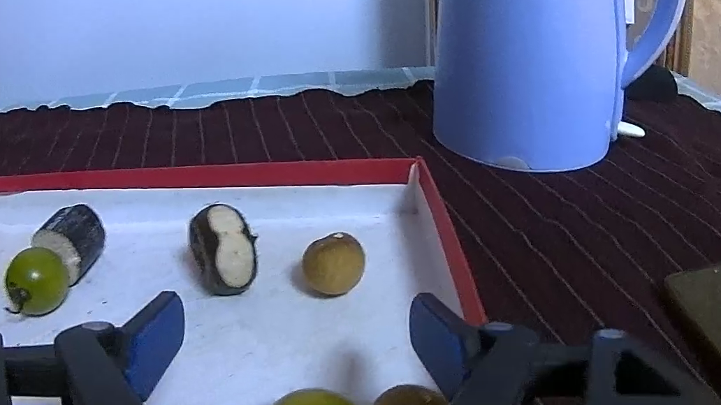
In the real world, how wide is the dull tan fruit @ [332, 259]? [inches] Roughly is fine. 1 in
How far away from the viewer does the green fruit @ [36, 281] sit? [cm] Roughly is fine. 22 cm
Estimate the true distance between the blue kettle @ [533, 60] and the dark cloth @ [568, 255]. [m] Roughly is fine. 0.14 m
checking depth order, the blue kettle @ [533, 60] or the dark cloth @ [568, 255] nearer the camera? the dark cloth
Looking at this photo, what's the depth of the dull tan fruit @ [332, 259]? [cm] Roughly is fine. 23 cm
